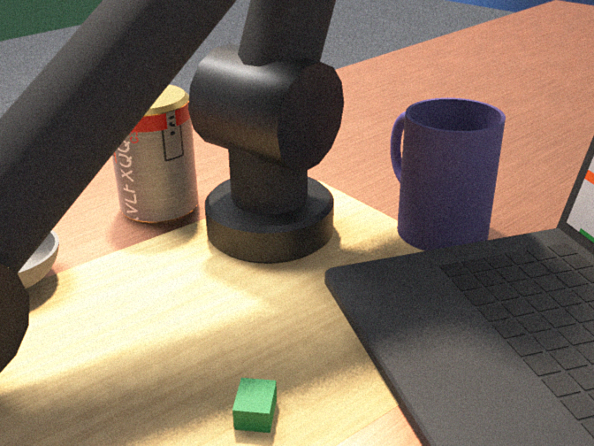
Are the camera and the block at (x=255, y=405) separated by more than 30 cm? Return a boolean.
True
Relative to the camera, is the spot at (x=16, y=311) nearer than the mug at (x=446, y=171)? Return a boolean.
True
What's the distance from my viewpoint to the spot at (x=281, y=190) in cm? Number only.
56.6
From this vantage point, how far off is the can at (x=158, y=163) in cm? Number only.
60.1
